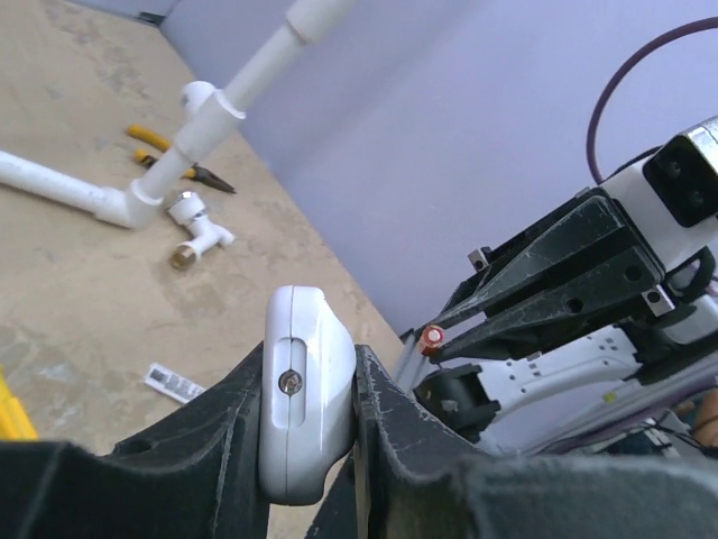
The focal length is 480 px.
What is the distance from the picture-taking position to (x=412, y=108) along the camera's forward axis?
31.65 inches

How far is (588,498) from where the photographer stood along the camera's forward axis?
0.03 metres

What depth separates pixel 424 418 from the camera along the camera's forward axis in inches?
3.48

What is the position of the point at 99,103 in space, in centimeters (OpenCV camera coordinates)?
(-31.7, -20.2, 57.5)

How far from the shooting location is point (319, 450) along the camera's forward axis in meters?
0.10

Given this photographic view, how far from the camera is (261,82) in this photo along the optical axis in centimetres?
40.8

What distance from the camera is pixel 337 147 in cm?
85.5

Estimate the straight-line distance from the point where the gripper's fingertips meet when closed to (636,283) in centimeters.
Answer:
19.0

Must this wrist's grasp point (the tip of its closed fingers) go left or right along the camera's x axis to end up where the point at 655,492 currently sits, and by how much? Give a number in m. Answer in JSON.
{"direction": "right", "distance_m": 0.033}

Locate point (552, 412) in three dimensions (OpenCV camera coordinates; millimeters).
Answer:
(327, 242, 821)

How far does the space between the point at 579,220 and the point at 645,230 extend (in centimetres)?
3.8

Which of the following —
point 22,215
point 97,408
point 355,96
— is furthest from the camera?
point 355,96

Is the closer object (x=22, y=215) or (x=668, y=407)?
(x=22, y=215)

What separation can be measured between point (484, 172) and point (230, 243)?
0.43 metres

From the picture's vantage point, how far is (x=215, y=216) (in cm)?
62.8

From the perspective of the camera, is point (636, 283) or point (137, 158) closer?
point (636, 283)

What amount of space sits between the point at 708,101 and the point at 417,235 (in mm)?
460

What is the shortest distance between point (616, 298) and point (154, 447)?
0.25 metres

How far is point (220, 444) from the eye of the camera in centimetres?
7.3

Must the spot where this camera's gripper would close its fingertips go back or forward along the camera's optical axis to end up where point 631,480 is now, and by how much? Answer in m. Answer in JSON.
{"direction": "back", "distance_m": 0.115}

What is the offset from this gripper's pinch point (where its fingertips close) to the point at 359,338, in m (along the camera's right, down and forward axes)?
(0.013, 0.079, 0.584)

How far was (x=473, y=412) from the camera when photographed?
539mm

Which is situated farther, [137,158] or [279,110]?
[279,110]

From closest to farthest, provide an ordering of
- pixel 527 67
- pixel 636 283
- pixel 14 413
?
pixel 636 283
pixel 14 413
pixel 527 67

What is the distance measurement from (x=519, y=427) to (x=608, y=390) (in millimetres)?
157

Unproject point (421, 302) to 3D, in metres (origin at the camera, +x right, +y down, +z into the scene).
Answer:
(0.112, 0.060, 0.878)

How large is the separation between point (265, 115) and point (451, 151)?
1.128 ft
